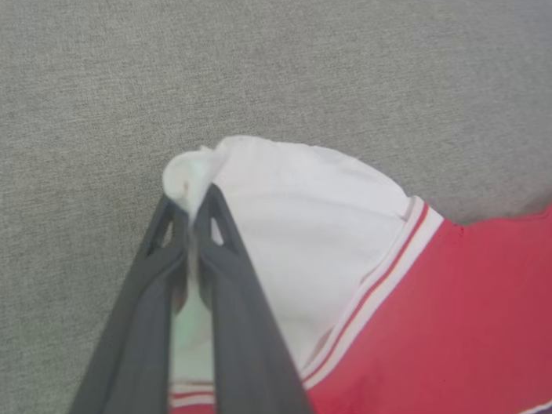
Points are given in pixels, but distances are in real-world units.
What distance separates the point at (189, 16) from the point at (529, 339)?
I get 254 millimeters.

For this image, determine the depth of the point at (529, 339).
222 millimeters, roughly.

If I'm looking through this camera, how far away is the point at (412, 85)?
About 242 millimeters.

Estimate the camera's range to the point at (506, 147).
I'd estimate 249 millimeters.

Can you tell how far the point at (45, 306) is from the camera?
I'd estimate 162 millimeters.

